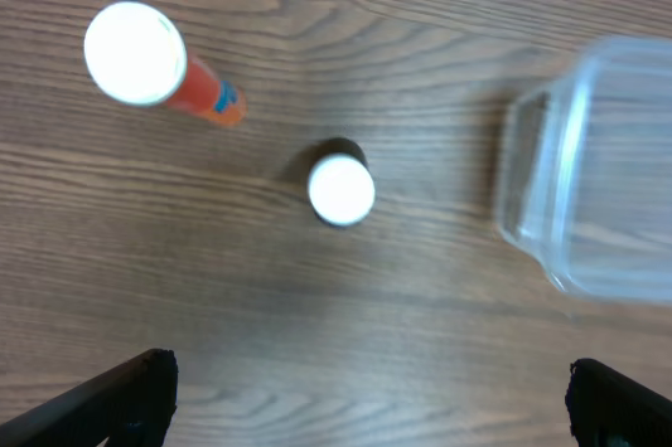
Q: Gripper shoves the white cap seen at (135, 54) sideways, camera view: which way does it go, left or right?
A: Left.
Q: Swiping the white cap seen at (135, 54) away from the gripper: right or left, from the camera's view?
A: Left.
